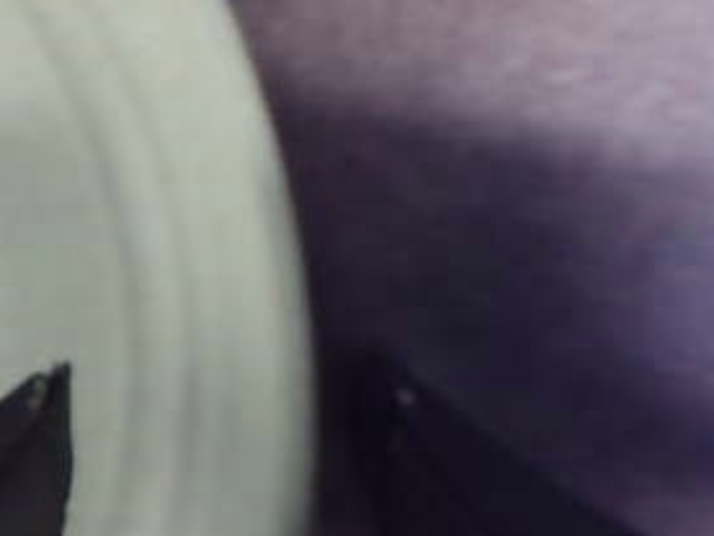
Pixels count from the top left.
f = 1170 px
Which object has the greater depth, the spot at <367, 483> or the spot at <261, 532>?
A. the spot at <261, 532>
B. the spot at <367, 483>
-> A
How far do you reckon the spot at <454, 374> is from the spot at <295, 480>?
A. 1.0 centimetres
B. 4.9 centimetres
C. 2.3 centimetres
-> C
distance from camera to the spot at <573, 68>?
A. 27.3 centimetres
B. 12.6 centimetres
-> B
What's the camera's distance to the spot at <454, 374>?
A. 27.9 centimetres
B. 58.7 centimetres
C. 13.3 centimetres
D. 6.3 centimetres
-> C
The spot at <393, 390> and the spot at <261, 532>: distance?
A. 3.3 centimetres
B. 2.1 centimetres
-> B
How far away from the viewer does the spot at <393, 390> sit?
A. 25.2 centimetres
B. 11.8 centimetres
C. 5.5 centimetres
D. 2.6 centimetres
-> B
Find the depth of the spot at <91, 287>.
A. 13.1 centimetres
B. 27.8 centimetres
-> A
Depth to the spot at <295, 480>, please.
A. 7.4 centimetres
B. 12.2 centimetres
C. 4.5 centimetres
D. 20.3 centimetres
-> B
